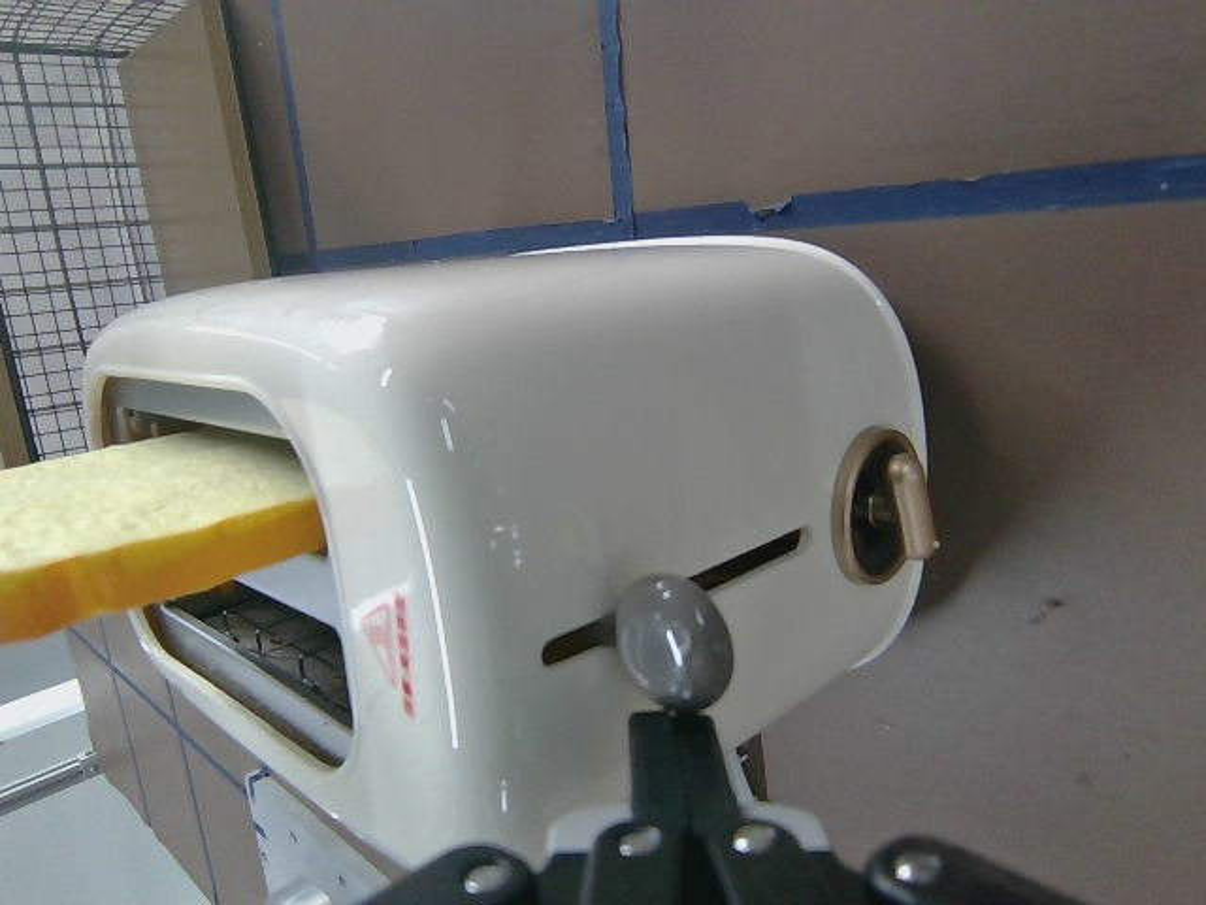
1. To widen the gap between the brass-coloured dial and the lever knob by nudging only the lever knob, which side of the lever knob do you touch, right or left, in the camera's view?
right
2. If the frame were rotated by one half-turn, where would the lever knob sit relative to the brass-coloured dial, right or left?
right
